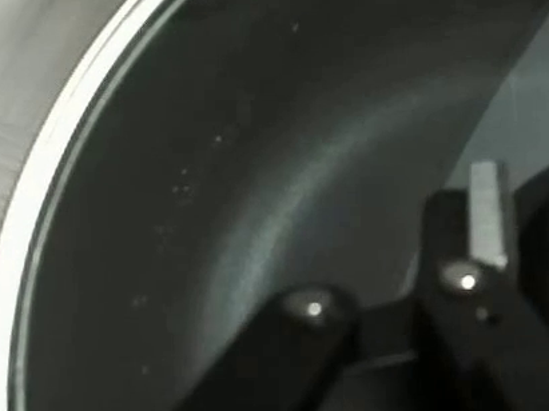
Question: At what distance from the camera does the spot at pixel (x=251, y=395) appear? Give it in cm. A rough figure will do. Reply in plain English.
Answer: Roughly 11 cm.

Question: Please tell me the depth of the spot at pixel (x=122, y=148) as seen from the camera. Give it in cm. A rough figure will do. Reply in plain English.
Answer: Around 22 cm.

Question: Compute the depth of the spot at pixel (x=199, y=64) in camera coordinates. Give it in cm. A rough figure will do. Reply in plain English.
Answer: It's about 23 cm away.

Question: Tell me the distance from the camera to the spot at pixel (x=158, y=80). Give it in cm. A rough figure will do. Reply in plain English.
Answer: Roughly 22 cm from the viewpoint.

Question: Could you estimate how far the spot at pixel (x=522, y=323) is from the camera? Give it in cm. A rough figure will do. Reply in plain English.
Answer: I'd estimate 11 cm.

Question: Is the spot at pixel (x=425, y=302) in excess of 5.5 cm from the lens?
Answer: yep

